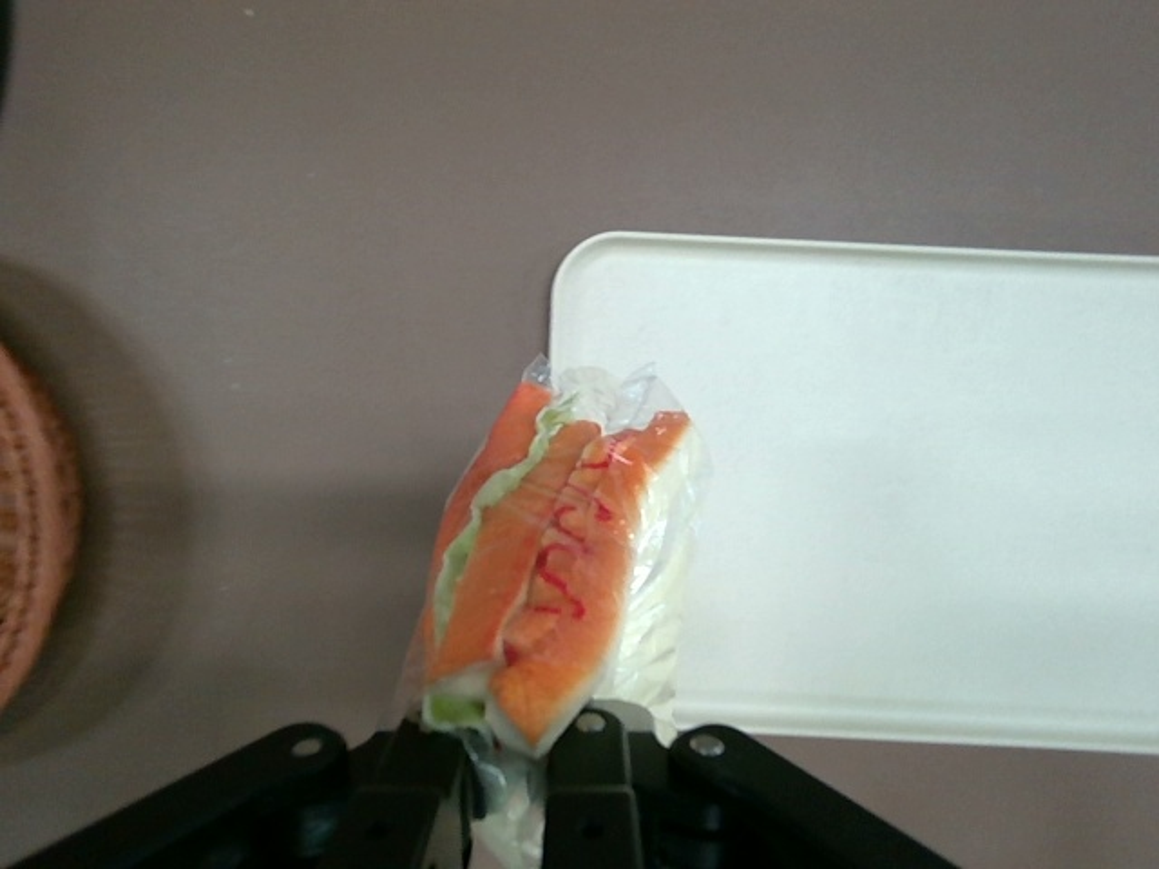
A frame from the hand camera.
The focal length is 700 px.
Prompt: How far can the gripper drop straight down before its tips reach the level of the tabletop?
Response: The drop is 22.3 cm.

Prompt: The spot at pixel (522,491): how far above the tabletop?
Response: Its height is 22.2 cm.

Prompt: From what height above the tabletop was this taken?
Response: The camera is at 38.2 cm.

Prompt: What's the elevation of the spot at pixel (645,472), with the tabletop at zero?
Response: It's 20.8 cm up.

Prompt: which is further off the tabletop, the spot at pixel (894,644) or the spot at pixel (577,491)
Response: The spot at pixel (577,491) is higher.

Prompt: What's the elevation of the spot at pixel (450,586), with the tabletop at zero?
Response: It's 24.4 cm up.

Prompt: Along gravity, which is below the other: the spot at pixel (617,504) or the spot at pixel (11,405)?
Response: It's the spot at pixel (11,405).

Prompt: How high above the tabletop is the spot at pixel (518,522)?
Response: Its height is 23.3 cm.

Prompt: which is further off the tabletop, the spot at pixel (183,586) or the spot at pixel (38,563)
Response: It's the spot at pixel (38,563).

